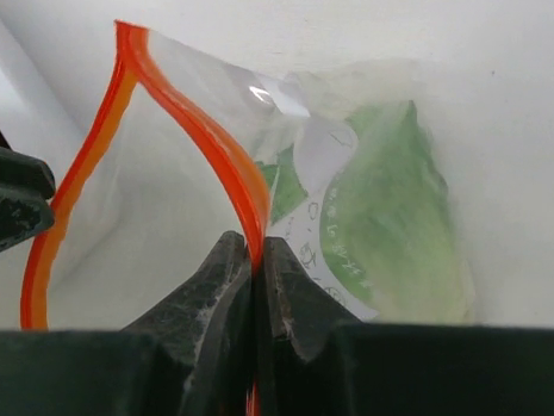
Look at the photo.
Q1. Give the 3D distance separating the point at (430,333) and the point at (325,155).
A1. 34 centimetres

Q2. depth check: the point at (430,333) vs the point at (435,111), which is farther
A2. the point at (435,111)

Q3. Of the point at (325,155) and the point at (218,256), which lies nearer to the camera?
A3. the point at (218,256)

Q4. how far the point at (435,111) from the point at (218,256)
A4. 29 centimetres

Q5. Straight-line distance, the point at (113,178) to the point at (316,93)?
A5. 18 centimetres

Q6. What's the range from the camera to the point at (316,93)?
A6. 39 centimetres

